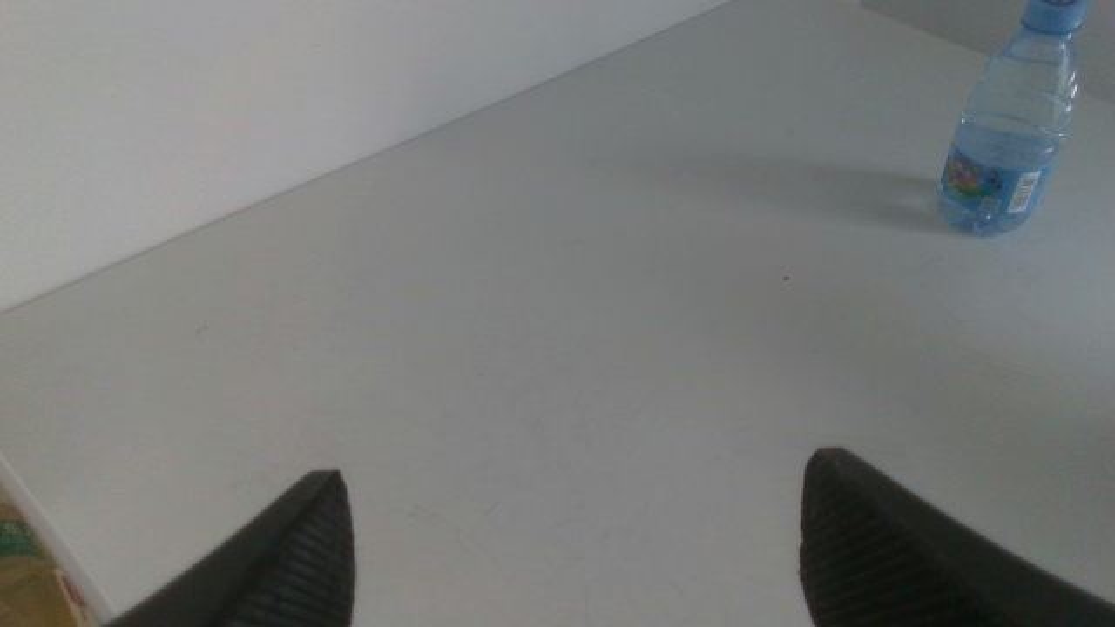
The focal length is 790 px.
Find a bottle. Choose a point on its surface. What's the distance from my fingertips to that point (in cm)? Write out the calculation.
Where the fingertips would meet: pixel (582, 519), depth ~ 11.9 cm
Bottle: pixel (1016, 115), depth ~ 49.8 cm
Forward = object depth - fingertip depth = 49.8 - 11.9 = 37.9 cm
Right of the fingertips ~ 28.5 cm
Down from the fingertips ~ -15.5 cm
Total distance = sqrt(forward**2 + right**2 + down**2) = sqrt(37.9**2 + 28.5**2 + (-15.5)**2) = 49.9 cm
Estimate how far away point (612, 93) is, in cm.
75.9
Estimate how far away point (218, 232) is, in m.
0.652
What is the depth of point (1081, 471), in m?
0.427
